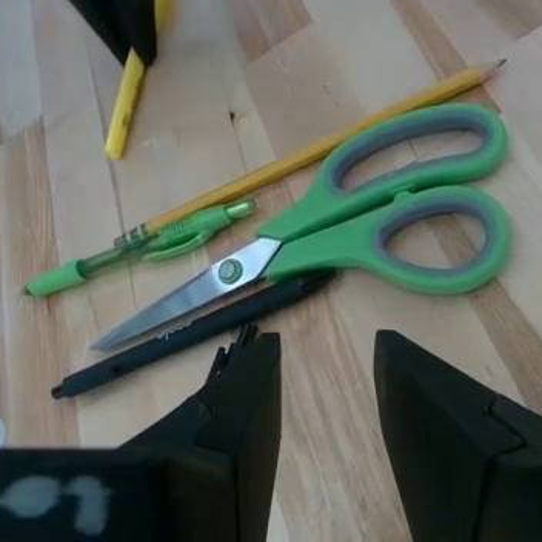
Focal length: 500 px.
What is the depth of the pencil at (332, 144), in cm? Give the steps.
Actual size ≈ 16.6 cm
Endpoints: (153, 230), (501, 64)
Apparent size = √((501 - 153)² + (230 - 64)²) = 386 px
Depth = focal length × actual size / apparent size = 500 × 16.6 / 386 = 21.5 cm
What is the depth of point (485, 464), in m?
0.060
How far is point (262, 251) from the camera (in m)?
0.205
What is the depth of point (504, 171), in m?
0.179
